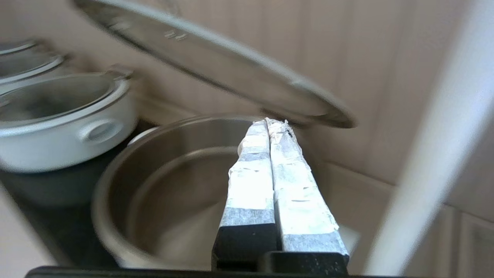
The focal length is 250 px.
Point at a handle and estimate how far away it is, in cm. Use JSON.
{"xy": [100, 130], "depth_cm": 52.0}
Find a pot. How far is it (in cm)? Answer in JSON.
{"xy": [69, 117], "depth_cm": 48.0}
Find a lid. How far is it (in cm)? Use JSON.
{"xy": [17, 44], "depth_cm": 98.6}
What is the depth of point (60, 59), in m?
0.807
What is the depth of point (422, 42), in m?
0.315
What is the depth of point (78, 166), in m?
0.530
